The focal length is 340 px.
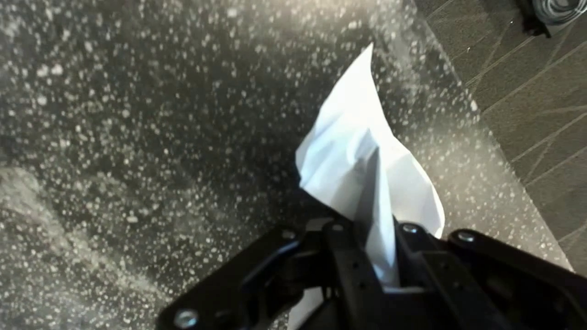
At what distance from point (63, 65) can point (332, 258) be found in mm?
144

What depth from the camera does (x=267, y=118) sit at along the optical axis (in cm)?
15.9

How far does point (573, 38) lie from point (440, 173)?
1.086 metres

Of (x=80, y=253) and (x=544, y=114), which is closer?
(x=80, y=253)

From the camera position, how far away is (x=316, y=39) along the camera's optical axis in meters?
0.147

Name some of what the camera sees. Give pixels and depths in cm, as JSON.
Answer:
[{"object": "white paper", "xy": [346, 171], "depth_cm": 14.4}]

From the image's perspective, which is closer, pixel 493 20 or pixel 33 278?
pixel 33 278

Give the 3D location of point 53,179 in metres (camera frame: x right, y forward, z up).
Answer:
(-0.121, 0.169, -0.006)

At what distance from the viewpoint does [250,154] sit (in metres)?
0.165

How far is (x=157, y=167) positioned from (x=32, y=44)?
74mm

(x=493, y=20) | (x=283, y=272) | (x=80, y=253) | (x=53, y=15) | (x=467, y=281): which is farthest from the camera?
(x=493, y=20)

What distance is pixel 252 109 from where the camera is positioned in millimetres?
158

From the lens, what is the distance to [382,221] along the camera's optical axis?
0.123 m

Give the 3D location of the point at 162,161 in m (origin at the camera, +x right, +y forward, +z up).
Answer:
(-0.065, 0.166, 0.003)

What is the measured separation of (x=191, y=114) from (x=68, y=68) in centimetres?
5.7

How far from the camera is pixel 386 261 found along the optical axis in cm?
12.1

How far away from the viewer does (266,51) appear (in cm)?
14.9

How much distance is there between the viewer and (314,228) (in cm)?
14.0
